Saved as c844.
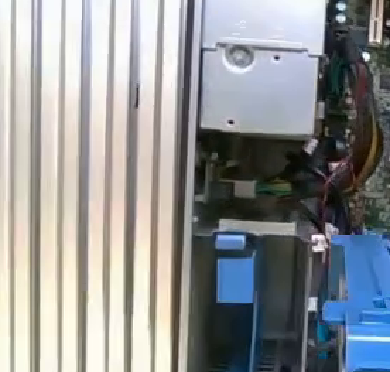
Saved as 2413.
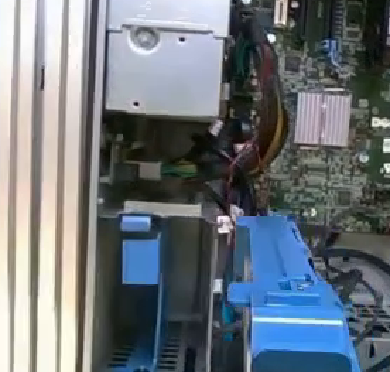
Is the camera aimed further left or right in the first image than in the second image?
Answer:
left
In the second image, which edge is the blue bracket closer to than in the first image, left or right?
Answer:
left
